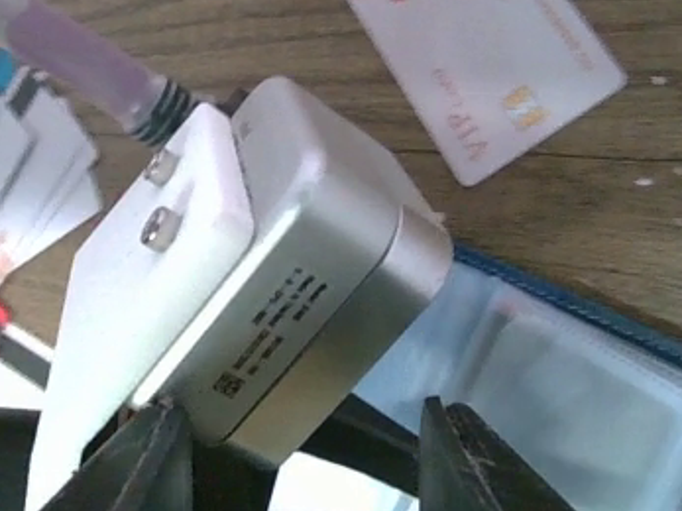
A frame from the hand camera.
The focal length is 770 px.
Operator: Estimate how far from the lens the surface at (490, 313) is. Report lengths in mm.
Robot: 217
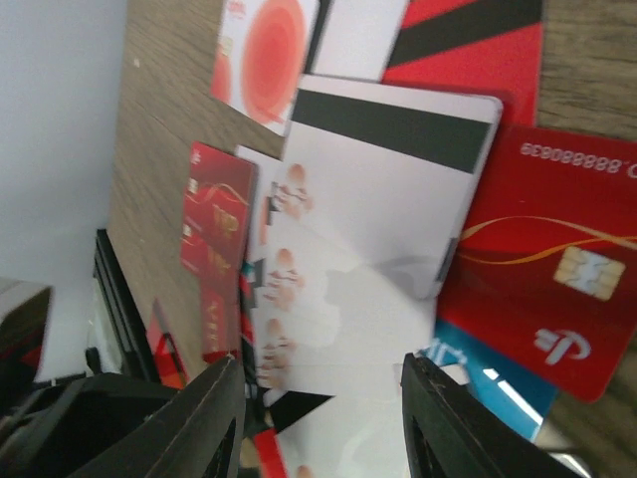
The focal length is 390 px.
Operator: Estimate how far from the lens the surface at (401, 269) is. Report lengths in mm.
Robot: 117
